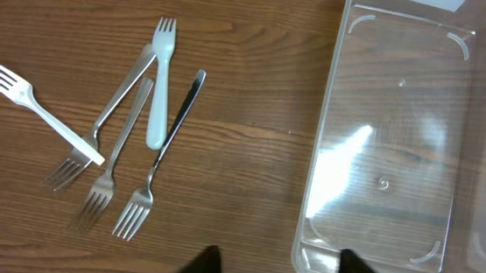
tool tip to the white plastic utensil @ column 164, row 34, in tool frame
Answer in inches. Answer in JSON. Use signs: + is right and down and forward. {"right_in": -5.3, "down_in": -2.2, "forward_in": 11.2}
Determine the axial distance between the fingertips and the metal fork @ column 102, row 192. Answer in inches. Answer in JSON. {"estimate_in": 7.4}
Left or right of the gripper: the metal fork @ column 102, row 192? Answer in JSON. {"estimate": "left"}
